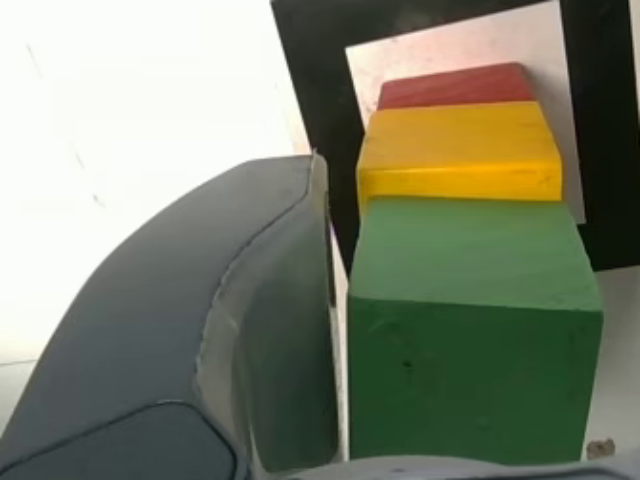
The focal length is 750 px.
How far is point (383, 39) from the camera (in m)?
0.217
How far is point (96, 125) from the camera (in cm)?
24.2
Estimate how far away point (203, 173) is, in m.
0.245
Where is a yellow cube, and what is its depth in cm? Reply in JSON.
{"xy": [469, 150], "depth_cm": 15.4}
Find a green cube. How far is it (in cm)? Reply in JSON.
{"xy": [472, 293], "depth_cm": 11.7}
